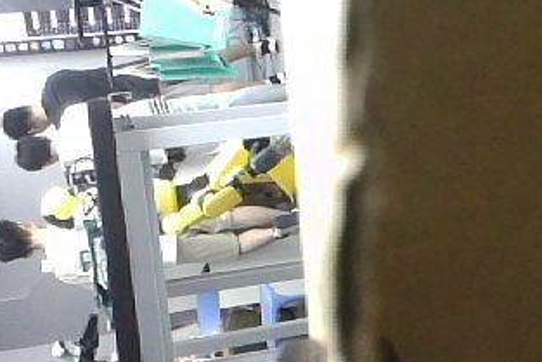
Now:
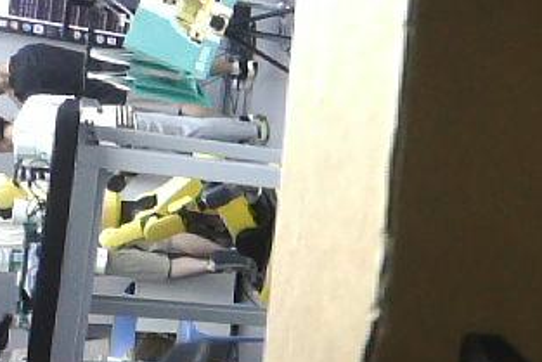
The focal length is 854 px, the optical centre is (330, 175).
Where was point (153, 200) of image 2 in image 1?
[204, 178]
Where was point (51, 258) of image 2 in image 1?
[116, 249]
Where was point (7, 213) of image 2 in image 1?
[70, 223]
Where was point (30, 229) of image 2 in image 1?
[90, 226]
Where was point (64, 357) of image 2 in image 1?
[153, 338]
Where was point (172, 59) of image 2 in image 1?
[189, 37]
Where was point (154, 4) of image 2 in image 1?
out of view
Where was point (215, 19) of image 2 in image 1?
out of view
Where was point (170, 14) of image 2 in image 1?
out of view
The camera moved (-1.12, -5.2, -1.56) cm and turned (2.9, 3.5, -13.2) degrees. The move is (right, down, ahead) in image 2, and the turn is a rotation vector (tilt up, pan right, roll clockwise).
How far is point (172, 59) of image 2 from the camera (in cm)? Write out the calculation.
In image 1: (189, 37)
Lens distortion: small
Without the rotation = (189, 37) rotated by (-2.9, -3.5, 13.2) degrees = (167, 45)
Disparity in y = 45 - 59 = -14 px
Pixels from centre = 45 - 175 = -130 px
Depth = (focal length × move down - pixels from centre × move ahead) / disparity = (854 × (-5.2) - (-130) × (-1.56)) / (-14) = (-4440.8 - 202.8) / (-14) = -4643.6 / (-14) = 331.7 cm
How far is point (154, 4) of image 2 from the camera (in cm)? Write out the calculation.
In image 1: out of view, so can't triangulate
Depth by eye ≈ 325.7 cm
